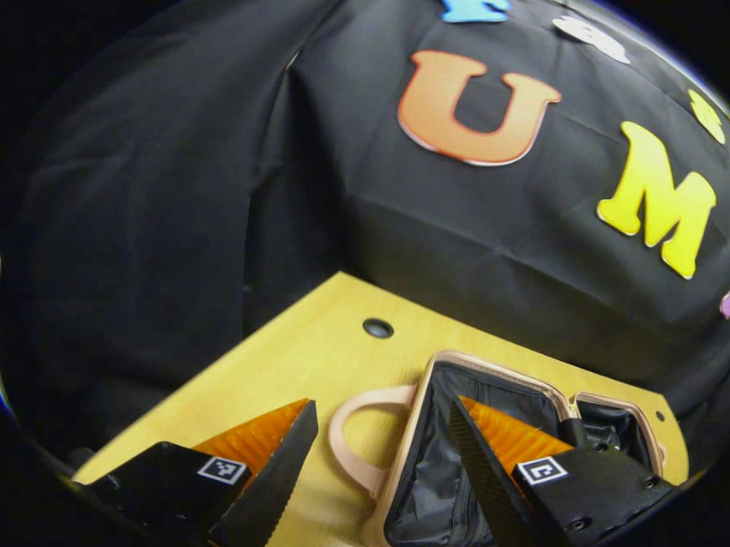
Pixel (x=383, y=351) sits 38 cm from the camera.
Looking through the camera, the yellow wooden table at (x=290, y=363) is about 31 cm away.
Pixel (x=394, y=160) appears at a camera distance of 45 cm.
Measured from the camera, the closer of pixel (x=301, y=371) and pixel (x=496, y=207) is pixel (x=301, y=371).
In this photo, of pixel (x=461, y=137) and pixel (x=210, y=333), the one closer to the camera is pixel (x=461, y=137).
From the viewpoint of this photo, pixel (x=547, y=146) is 35 cm away.
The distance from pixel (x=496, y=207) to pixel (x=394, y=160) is 20 cm.
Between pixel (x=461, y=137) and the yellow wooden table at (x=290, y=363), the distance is 48 cm.
